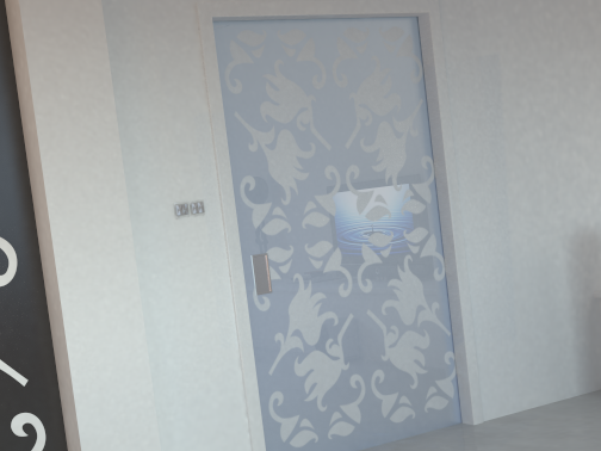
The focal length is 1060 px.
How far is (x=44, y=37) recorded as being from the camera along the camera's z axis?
16.0 ft

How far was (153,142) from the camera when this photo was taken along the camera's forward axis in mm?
5366

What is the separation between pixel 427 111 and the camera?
6.42 metres

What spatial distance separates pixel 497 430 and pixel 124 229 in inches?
102

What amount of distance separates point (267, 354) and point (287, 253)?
0.57 meters

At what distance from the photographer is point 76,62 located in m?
4.96

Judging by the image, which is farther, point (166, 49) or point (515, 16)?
point (515, 16)

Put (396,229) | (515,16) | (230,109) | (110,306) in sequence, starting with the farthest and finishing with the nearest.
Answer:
(515,16) > (396,229) > (230,109) > (110,306)

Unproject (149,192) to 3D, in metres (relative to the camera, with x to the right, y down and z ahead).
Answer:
(-0.76, -0.16, 5.34)

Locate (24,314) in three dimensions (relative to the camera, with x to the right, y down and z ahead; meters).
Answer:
(-1.31, 0.42, 4.97)

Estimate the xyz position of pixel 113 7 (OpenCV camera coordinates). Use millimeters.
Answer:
(-926, -1075, 5286)

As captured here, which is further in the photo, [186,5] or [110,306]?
[186,5]

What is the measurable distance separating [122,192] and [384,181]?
1.79m

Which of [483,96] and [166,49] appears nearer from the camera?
[166,49]

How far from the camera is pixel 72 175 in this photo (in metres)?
4.92

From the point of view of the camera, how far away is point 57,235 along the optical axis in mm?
4872

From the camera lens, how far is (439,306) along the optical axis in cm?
641

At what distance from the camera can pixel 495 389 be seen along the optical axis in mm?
6502

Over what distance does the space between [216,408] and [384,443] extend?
46.9 inches

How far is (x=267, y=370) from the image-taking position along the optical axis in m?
5.76

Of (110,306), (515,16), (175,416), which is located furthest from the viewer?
(515,16)

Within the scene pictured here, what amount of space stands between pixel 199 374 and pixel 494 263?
6.89 feet

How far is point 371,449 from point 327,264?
1.10m
